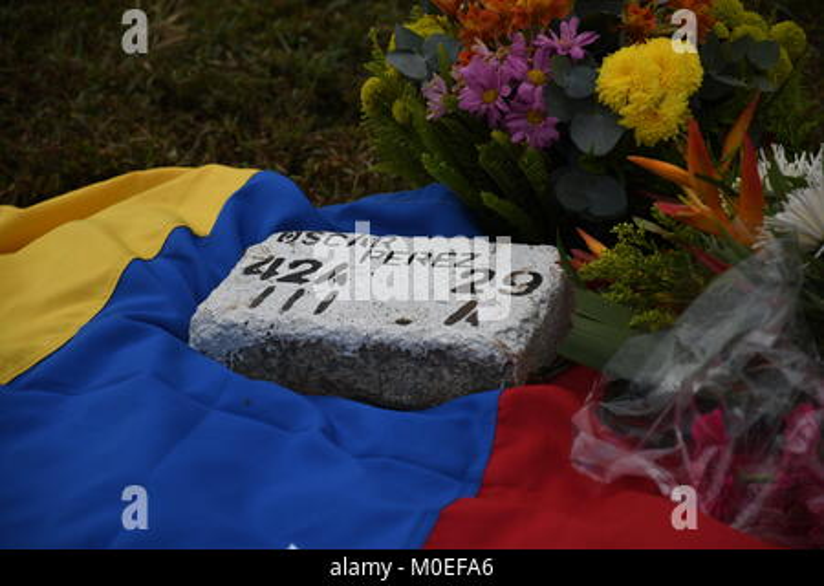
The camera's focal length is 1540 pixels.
The yellow chrysanthemum located at (650, 88) lies at a distance from the orange bird of paradise flower located at (707, 180) of about 0.183 meters.
The stone grave marker located at (385, 314) lies at a distance from the surface at (444, 387) of about 0.077 meters.
The green leaf located at (596, 330) lies at a distance from the surface at (530, 401) of about 0.080 meters.
The surface at (652, 431) lies at a distance from the surface at (288, 504) of about 0.265 meters.
The stone grave marker appears at a camera distance of 1.241 meters.
